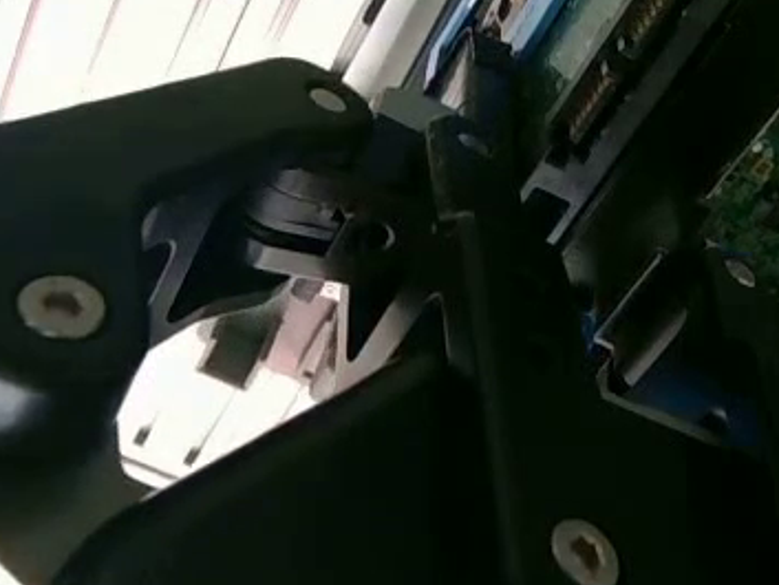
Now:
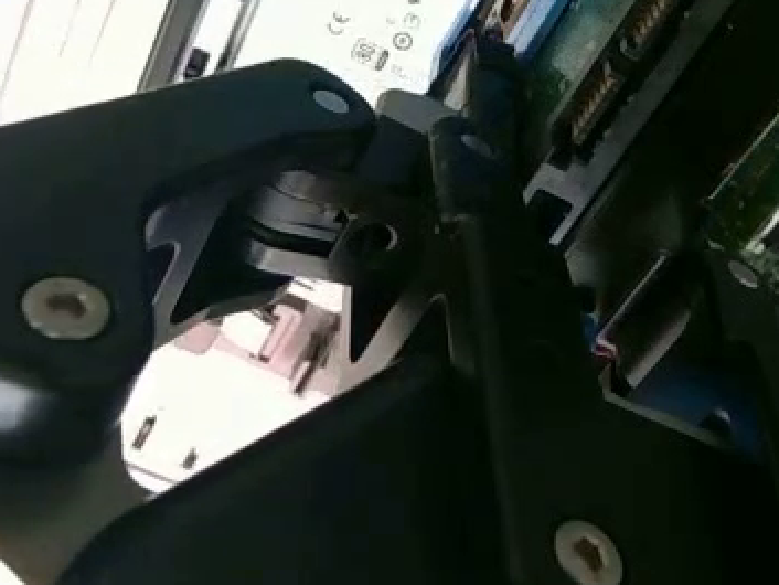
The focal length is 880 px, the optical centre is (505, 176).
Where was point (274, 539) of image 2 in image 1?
on the gripper
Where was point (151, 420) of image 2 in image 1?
hidden
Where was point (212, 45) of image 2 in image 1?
hidden
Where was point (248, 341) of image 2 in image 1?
hidden
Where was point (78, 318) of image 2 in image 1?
on the gripper
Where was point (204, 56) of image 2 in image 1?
hidden
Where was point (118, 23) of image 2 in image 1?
hidden
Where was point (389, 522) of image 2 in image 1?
on the gripper
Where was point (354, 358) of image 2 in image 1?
on the gripper
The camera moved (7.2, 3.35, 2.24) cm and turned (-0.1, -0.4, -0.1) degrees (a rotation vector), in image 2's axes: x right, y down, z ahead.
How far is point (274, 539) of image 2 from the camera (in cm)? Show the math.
In image 1: it moves with the camera, so can't triangulate
Depth ≈ 6.1 cm
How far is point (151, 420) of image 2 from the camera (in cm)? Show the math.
In image 1: hidden, so can't triangulate
Depth ≈ 64.1 cm
